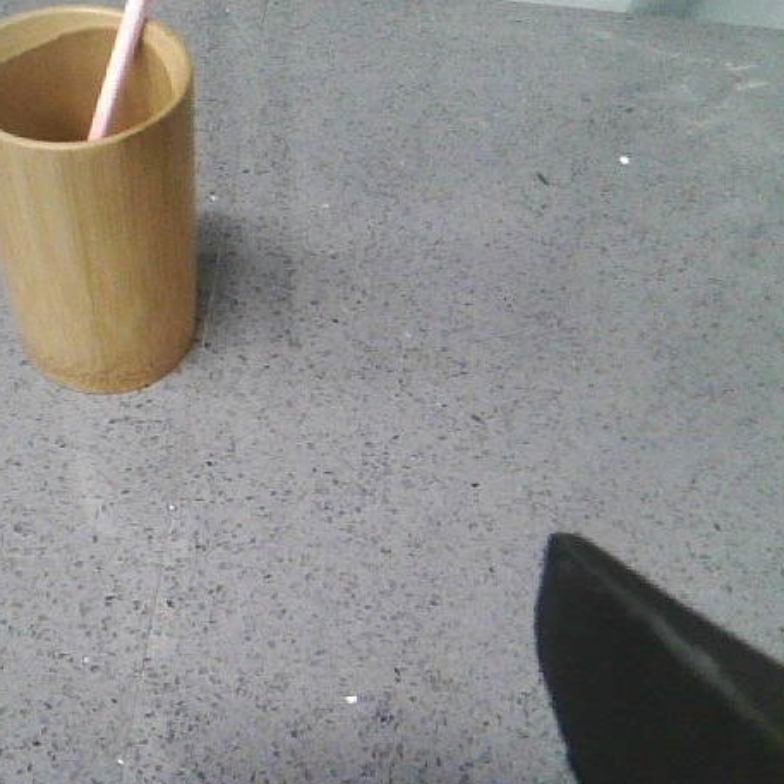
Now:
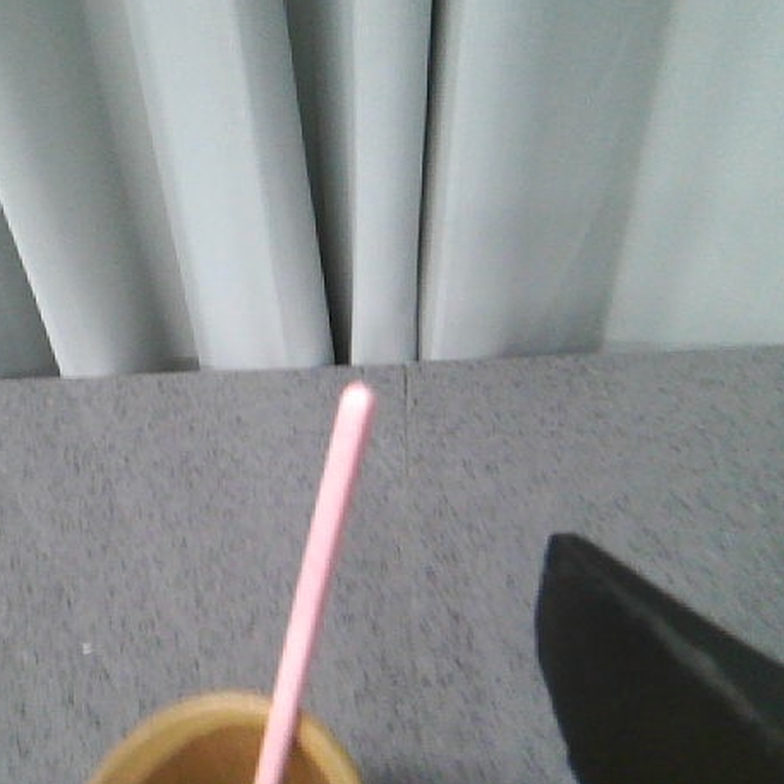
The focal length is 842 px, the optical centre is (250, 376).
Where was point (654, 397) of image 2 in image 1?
[473, 25]
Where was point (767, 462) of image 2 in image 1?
[544, 76]
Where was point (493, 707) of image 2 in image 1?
[294, 195]
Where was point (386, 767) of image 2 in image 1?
[205, 220]
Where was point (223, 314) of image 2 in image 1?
out of view
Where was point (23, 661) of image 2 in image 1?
out of view
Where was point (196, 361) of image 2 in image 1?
out of view
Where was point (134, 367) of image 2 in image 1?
out of view
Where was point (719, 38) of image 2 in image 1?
out of view
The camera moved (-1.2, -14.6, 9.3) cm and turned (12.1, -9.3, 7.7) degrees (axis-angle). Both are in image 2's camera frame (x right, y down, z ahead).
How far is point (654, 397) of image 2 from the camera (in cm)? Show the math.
In image 1: (473, 25)
Lens distortion: small
Corrected for the turn = (473, 25) rotated by (-12.1, 9.3, -7.7) degrees = (569, 172)
Disparity in y = 172 - 397 = -225 px
Pixels from centre = 172 - 376 = -204 px
Depth = (focal length * move down - pixels from centre * move ahead) / disparity = (842 * (-14.6) - (-204) * 9.3) / (-225) = (-12293.2 - (-1897.2)) / (-225) = -10396 / (-225) = 46.2 cm
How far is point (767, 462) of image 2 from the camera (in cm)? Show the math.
In image 1: (544, 76)
Lens distortion: small
Corrected for the turn = (544, 76) rotated by (-12.1, 9.3, -7.7) degrees = (653, 206)
Disparity in y = 206 - 462 = -256 px
Pixels from centre = 206 - 376 = -170 px
Depth = (focal length * move down - pixels from centre * move ahead) / disparity = (842 * (-14.6) - (-170) * 9.3) / (-256) = (-12293.2 - (-1581)) / (-256) = -10712.2 / (-256) = 41.8 cm
